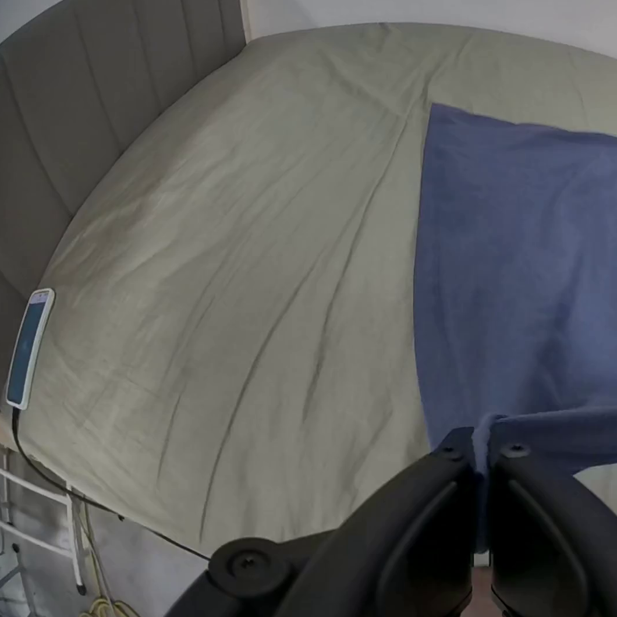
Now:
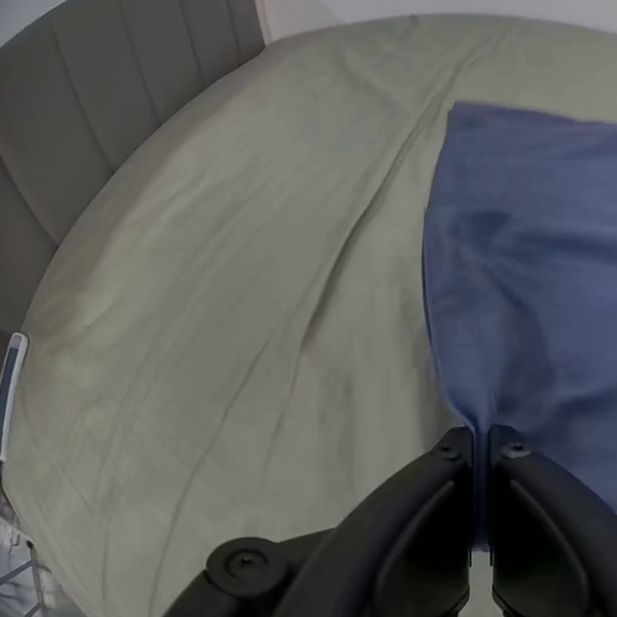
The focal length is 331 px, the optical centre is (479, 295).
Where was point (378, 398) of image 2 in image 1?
[398, 274]
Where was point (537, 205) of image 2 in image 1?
[483, 179]
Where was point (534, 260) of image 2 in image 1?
[481, 208]
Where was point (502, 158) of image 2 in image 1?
[461, 150]
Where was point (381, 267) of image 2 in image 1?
[392, 211]
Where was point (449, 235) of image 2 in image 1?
[431, 194]
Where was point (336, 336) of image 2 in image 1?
[370, 246]
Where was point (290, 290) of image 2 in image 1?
[335, 224]
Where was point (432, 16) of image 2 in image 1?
[401, 24]
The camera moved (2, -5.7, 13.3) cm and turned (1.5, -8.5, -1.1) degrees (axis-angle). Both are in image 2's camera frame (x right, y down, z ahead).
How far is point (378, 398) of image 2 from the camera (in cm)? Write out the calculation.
Match in image 1: (398, 274)
Lens distortion: too large to triangulate
Depth by eye ~ 14.1 cm
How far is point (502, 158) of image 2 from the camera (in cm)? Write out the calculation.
Match in image 1: (461, 150)
Lens distortion: too large to triangulate
Depth by eye ~ 24.5 cm
